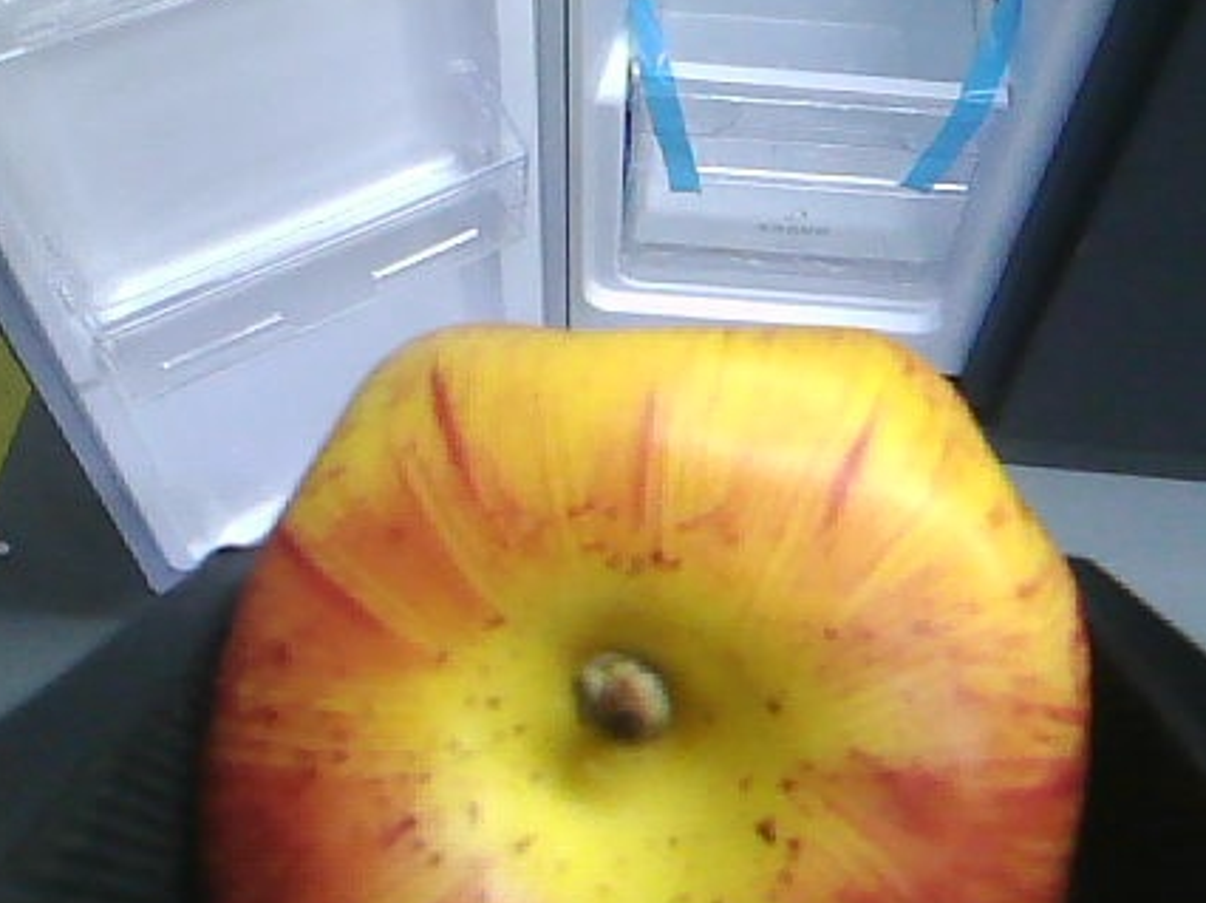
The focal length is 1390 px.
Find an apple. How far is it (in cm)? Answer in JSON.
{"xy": [646, 660], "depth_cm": 8.6}
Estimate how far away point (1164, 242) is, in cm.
100.3
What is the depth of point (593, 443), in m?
0.098
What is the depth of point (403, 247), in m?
0.866
